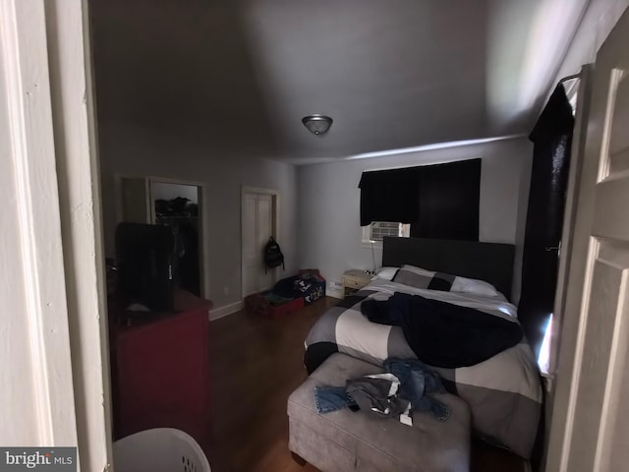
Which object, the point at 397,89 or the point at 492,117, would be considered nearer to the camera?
the point at 397,89

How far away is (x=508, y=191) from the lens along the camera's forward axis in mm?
3174

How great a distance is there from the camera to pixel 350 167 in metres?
4.32

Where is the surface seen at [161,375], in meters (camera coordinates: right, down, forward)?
(-0.77, 0.70, 1.32)

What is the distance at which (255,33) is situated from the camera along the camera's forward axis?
1.28 m

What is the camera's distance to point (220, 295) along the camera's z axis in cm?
368

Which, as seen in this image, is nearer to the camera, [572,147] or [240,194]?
[572,147]

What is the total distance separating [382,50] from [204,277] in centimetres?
314

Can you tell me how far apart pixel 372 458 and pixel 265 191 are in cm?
361

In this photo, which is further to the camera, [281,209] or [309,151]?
[281,209]

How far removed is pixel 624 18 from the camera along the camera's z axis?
1.95ft

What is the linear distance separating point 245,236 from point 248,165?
1.06 m

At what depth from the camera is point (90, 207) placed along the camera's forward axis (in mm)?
390

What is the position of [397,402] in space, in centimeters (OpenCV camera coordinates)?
(47, 95, 150)

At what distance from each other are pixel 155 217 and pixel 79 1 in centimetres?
321

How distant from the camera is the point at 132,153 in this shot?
2711 millimetres

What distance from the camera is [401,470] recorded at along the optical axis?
125cm

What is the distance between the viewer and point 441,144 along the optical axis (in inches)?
129

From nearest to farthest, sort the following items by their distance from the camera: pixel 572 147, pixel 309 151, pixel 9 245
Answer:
pixel 9 245 < pixel 572 147 < pixel 309 151

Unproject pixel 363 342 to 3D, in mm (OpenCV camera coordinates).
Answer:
(377, 825, 2043)

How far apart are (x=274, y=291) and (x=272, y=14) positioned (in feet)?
12.0

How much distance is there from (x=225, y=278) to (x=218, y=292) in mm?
209

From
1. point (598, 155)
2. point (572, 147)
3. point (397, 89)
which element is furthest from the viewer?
point (397, 89)
